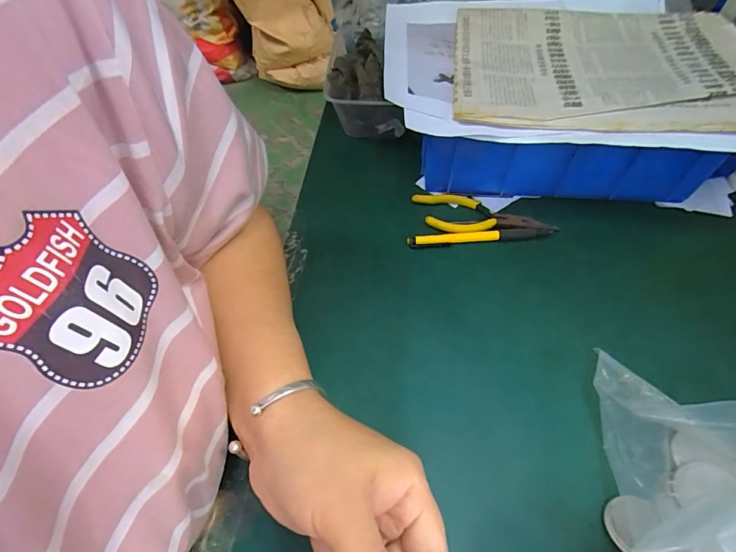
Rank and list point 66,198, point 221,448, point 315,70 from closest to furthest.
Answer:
point 66,198, point 221,448, point 315,70

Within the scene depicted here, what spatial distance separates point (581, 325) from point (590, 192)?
5.78 inches

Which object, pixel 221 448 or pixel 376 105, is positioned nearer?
pixel 221 448

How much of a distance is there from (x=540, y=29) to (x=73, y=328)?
0.490 m

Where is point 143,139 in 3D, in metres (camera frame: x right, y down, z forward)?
(-0.095, -0.058, 0.171)

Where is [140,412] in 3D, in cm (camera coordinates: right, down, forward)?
(-9.9, 5.9, 17.5)

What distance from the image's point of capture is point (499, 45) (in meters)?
0.418

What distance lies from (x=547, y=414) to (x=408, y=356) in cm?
11.2

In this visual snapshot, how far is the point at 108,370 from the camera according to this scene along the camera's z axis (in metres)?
0.162

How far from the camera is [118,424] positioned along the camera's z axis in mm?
169

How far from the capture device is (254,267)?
0.877 feet

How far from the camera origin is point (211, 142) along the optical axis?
0.230 meters

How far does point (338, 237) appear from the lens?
1.324 feet

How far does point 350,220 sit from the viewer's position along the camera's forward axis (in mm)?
418

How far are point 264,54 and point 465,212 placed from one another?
76.46 inches

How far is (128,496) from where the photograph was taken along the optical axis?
6.97 inches

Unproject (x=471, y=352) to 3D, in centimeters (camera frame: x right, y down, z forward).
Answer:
(8.6, 6.3, 33.1)

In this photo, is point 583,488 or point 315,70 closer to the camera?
point 583,488

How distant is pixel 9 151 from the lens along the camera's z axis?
13.1 cm

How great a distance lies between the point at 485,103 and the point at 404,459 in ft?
1.005

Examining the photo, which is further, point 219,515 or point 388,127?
point 388,127

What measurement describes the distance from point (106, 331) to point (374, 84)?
39.0cm

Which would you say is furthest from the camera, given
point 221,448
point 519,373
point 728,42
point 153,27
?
point 728,42
